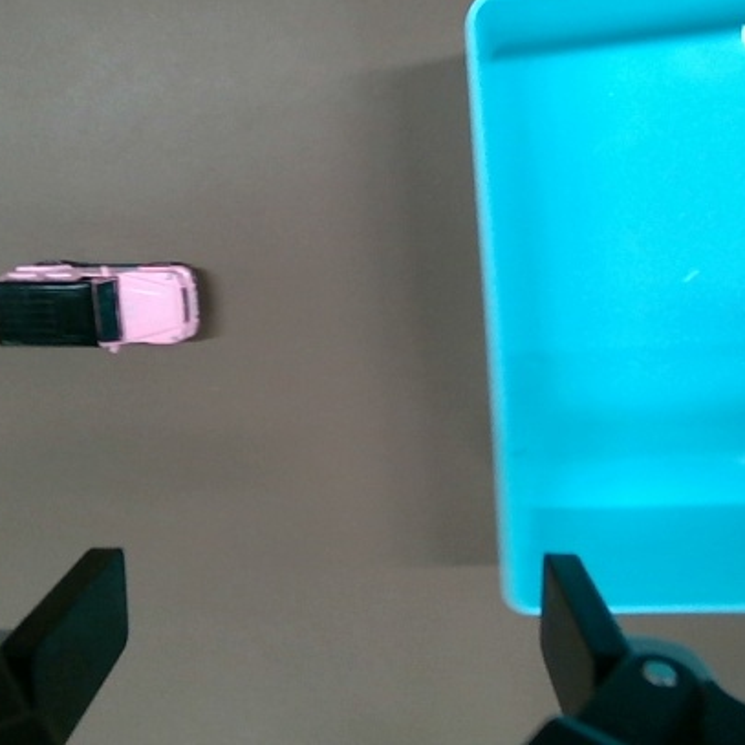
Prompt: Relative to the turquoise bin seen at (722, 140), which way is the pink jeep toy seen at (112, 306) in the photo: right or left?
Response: left

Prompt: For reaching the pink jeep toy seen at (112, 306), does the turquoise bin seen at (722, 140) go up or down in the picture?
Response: down

